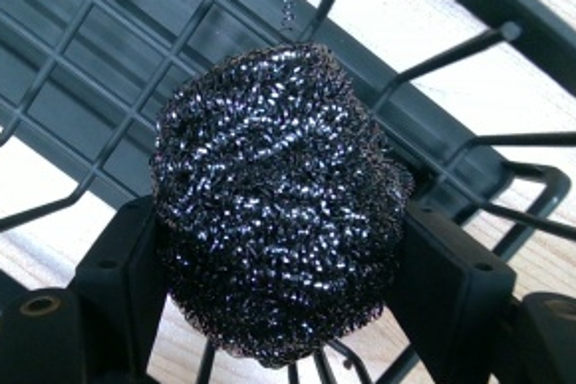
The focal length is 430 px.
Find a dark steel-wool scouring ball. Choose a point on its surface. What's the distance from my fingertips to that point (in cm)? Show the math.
Where the fingertips would meet: pixel (273, 237), depth ≈ 11.2 cm
Dark steel-wool scouring ball: pixel (283, 192), depth ≈ 7.6 cm
Forward = object depth - fingertip depth = 7.6 - 11.2 = -3.6 cm
Right of the fingertips ≈ -0.1 cm
Down from the fingertips ≈ -1.0 cm
Distance = √(forward² + right² + down²) = √((-3.6)² + (-0.1)² + (-1.0)²) = 3.7 cm
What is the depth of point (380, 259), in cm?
8.2
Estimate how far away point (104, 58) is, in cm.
13.9
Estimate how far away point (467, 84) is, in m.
0.164
